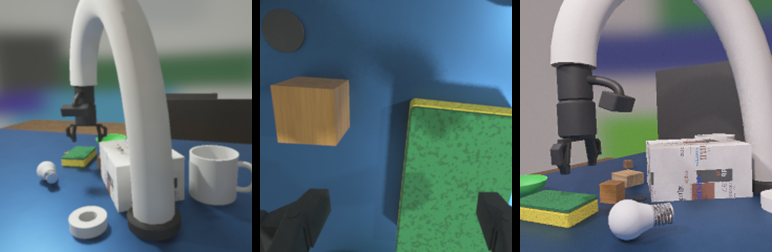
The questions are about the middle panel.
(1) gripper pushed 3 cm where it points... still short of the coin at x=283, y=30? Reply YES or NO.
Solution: YES
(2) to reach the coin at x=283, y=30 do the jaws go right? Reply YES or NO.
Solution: NO
